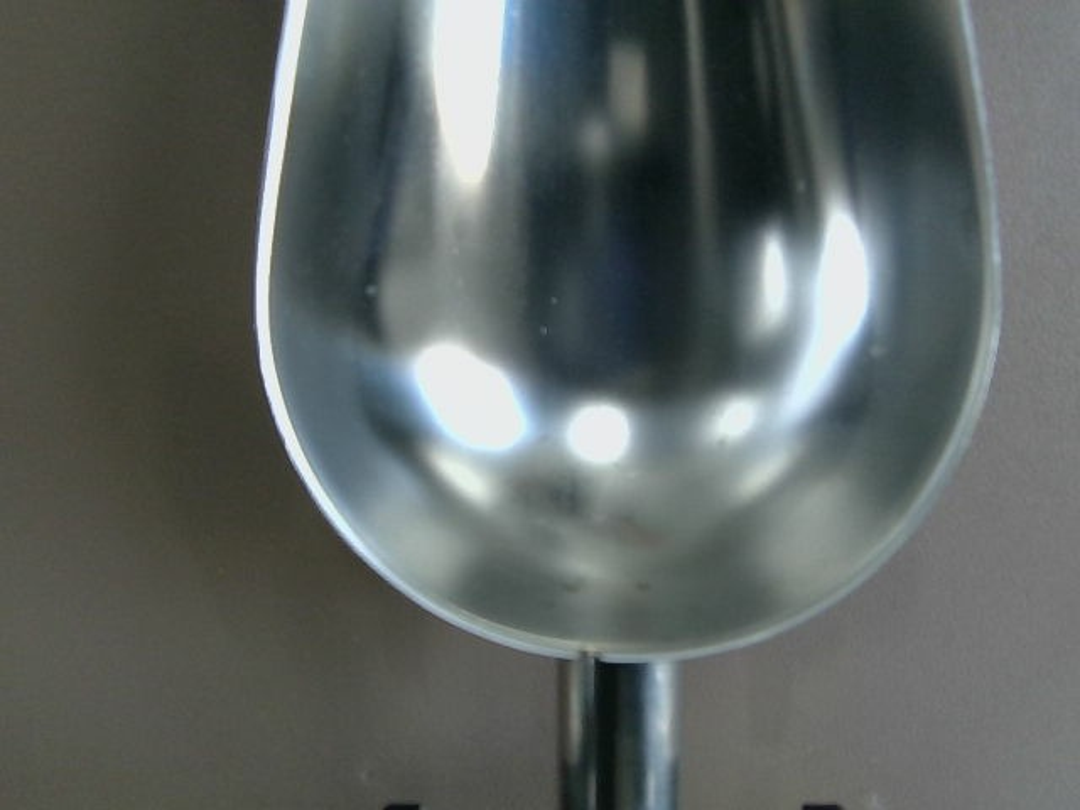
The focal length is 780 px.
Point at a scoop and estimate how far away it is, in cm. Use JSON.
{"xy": [628, 277], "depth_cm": 13.3}
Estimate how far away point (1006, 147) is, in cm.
13.7
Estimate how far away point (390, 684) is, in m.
0.17
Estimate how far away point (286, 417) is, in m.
0.11
